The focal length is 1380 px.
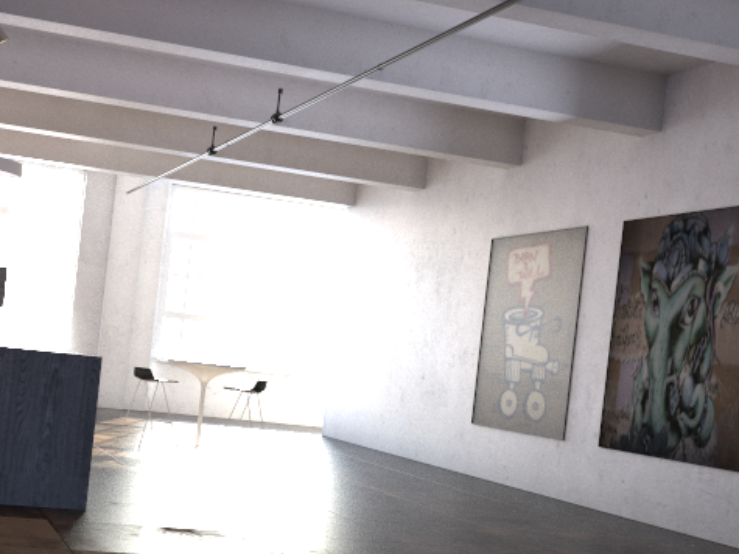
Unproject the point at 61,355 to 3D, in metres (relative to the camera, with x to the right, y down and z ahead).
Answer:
(-1.90, 0.49, 8.46)

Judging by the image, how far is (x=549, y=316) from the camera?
1412 centimetres

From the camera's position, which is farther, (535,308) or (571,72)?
(535,308)

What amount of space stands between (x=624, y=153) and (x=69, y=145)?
910 centimetres

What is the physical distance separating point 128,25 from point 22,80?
2.97m

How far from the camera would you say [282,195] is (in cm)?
2036

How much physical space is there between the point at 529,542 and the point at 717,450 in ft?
7.74

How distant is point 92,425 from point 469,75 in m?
5.03

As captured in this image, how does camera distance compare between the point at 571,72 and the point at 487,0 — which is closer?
the point at 487,0

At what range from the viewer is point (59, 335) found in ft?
71.5

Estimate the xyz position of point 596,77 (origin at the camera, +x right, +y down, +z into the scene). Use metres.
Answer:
(2.00, -1.75, 12.34)

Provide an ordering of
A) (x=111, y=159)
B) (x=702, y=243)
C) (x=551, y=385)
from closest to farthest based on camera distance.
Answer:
1. (x=702, y=243)
2. (x=551, y=385)
3. (x=111, y=159)

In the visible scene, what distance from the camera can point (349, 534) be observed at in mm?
8712

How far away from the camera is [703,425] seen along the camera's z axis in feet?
36.8

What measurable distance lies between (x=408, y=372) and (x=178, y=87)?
5398mm

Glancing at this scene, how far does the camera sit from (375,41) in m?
11.7

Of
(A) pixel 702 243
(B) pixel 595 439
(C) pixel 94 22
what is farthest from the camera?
(B) pixel 595 439

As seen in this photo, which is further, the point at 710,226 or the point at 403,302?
the point at 403,302

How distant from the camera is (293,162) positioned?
1745cm

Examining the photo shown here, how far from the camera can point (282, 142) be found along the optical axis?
17.4m

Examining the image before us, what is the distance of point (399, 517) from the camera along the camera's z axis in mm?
10092

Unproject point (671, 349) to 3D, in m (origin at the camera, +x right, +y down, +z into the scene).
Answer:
(2.59, 0.63, 11.86)

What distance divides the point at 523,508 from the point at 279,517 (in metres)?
3.43
